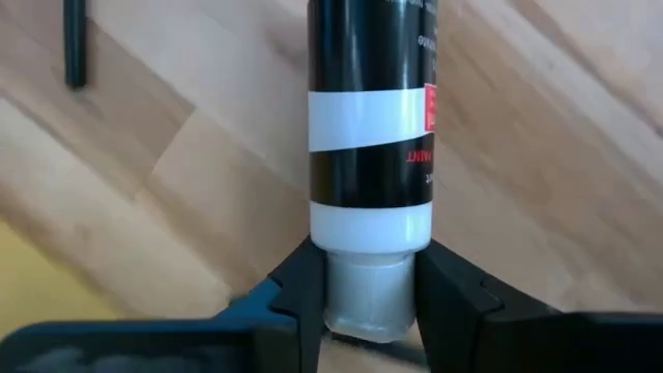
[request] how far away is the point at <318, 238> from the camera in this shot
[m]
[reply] 0.089 m
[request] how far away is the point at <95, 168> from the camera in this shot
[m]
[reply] 0.127 m
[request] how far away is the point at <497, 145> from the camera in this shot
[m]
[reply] 0.112 m
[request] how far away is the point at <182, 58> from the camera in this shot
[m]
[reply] 0.118 m
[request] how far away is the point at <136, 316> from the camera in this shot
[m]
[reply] 0.134 m
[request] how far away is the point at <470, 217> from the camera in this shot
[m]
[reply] 0.117 m
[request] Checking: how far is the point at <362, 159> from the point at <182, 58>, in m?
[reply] 0.081 m
